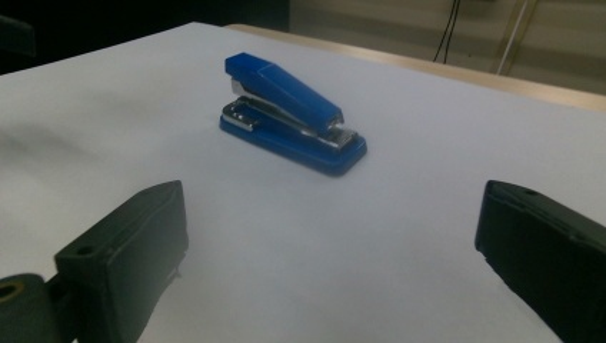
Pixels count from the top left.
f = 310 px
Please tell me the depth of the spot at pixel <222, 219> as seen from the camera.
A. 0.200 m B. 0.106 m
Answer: A.
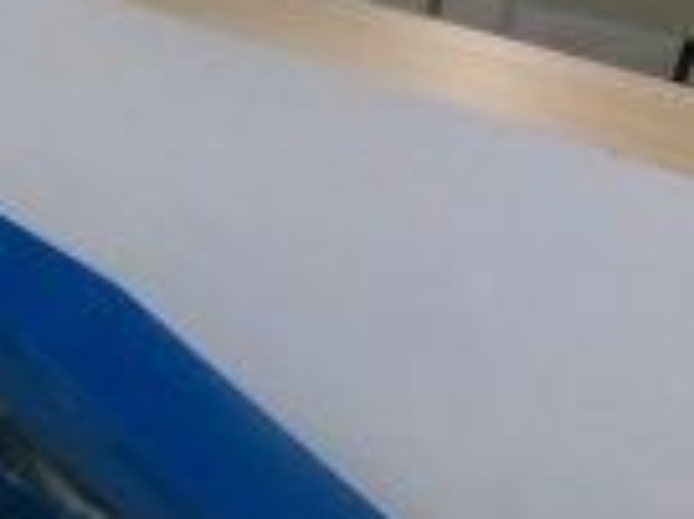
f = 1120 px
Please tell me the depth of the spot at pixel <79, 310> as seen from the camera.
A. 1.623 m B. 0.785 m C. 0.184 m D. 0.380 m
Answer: C.
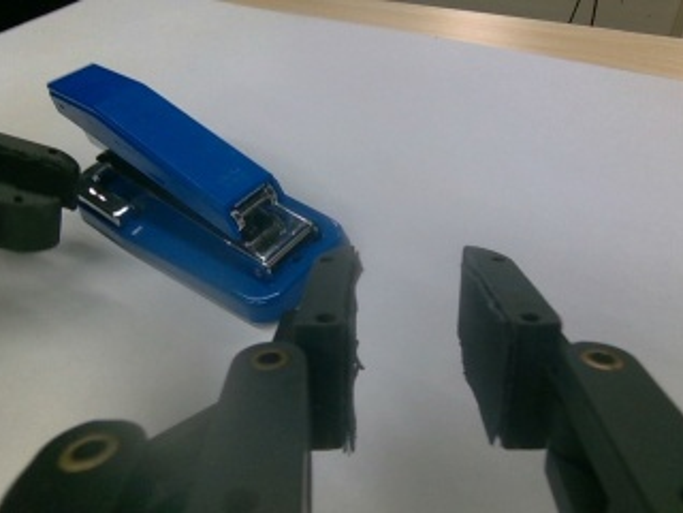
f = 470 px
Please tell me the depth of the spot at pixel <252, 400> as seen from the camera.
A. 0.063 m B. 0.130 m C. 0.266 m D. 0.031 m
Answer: A.
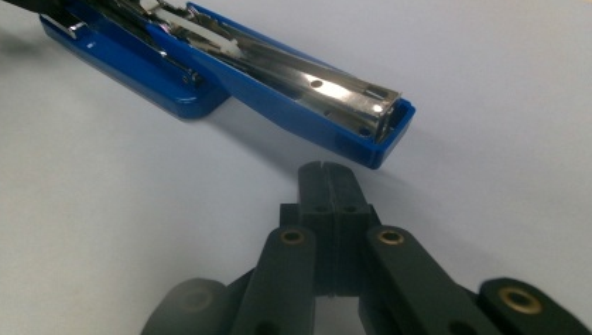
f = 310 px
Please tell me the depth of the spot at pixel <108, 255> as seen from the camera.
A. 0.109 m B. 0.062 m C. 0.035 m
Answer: A.
